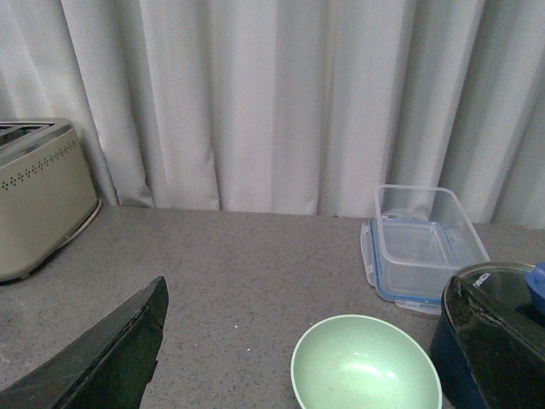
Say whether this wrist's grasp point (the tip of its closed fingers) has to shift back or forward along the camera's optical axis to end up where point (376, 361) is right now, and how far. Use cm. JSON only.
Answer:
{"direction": "forward", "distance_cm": 25.6}

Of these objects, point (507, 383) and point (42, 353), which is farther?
point (42, 353)

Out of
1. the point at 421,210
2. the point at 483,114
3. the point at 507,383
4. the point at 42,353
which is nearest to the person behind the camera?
the point at 507,383

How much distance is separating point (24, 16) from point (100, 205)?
0.327m

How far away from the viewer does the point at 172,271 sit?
50.7 centimetres

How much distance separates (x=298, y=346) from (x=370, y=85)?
1.286 ft

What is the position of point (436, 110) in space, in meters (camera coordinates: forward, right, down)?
(0.531, 0.258, -0.156)

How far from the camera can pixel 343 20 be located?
479 millimetres

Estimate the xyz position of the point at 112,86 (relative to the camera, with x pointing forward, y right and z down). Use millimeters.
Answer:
(538, -256, -196)

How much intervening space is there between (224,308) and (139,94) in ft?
1.269

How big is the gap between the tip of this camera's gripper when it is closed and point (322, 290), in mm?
387

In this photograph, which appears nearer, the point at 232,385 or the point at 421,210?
the point at 232,385

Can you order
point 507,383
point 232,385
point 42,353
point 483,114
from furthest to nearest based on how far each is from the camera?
point 483,114
point 42,353
point 232,385
point 507,383

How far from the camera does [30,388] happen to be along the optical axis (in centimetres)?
6.0

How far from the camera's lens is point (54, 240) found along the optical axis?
0.532m

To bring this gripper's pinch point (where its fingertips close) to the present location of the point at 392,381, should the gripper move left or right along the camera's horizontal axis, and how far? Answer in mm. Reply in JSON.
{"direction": "right", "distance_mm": 115}

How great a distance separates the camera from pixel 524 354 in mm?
73

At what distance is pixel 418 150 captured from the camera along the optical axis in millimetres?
575

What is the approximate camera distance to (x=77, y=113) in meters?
0.583

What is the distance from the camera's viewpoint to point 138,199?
2.132 ft

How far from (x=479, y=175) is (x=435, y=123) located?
0.426ft

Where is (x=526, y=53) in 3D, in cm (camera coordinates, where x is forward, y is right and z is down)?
(47.3, 35.8, -22.0)

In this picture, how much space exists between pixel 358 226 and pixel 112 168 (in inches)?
17.98

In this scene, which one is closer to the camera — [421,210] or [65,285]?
[65,285]

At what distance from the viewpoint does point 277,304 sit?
44.8 cm

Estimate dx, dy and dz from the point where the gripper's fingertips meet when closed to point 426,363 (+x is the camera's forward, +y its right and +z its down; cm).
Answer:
(21.5, 13.6, 12.2)

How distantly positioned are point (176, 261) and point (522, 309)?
0.448 meters
